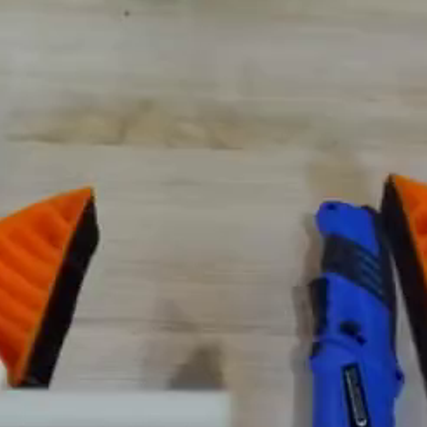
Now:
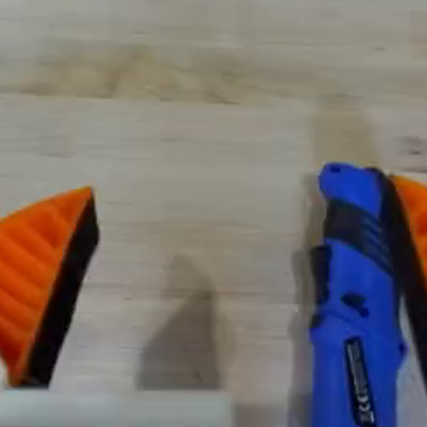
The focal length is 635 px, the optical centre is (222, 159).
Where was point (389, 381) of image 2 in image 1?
[386, 409]
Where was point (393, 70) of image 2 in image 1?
[383, 119]
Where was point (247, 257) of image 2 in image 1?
[249, 292]
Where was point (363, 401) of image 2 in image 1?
[362, 425]
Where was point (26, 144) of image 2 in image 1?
[41, 188]
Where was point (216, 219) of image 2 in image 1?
[219, 257]
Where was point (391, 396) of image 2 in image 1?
[388, 425]
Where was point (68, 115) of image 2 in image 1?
[81, 161]
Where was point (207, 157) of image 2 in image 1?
[210, 199]
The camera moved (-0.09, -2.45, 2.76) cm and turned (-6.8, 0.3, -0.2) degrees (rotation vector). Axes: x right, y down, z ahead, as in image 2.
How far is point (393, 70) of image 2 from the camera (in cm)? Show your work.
Same point in image 1: (383, 119)
Lens distortion: small
With the camera's turn undone = (383, 119) rotated by (6.8, -0.3, 0.2) degrees = (382, 43)
Disparity in y = 43 - 70 = -27 px
Pixels from centre = 43 - 159 = -116 px
Depth = (focal length * move down - pixels from centre * move ahead) / disparity = (635 * (-2.45) - (-116) * 2.76) / (-27) = (-1555.75 - (-320.16)) / (-27) = -1235.59 / (-27) = 45.8 cm
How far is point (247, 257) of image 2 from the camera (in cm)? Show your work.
Same point in image 1: (249, 292)
Lens distortion: small
With the camera's turn undone = (249, 292) rotated by (6.8, -0.3, 0.2) degrees = (245, 215)
Disparity in y = 215 - 257 = -42 px
Pixels from centre = 215 - 159 = 56 px
Depth = (focal length * move down - pixels from centre * move ahead) / disparity = (635 * (-2.45) - 56 * 2.76) / (-42) = (-1555.75 - 154.56) / (-42) = -1710.31 / (-42) = 40.7 cm
